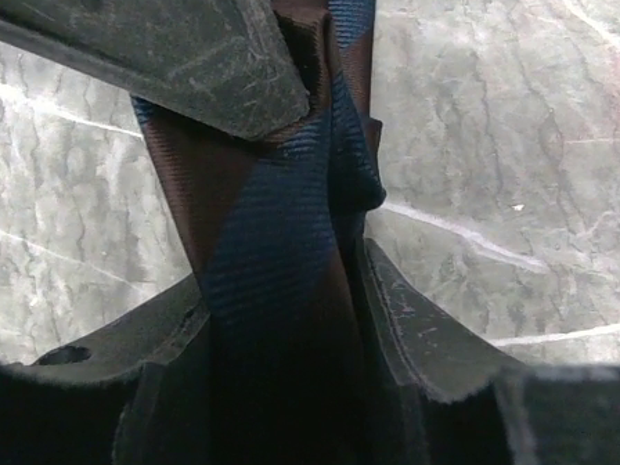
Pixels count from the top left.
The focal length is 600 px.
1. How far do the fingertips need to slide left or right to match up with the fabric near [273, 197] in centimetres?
0.4 centimetres to the left or so.
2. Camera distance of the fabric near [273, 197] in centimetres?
I'd say 10.6 centimetres.
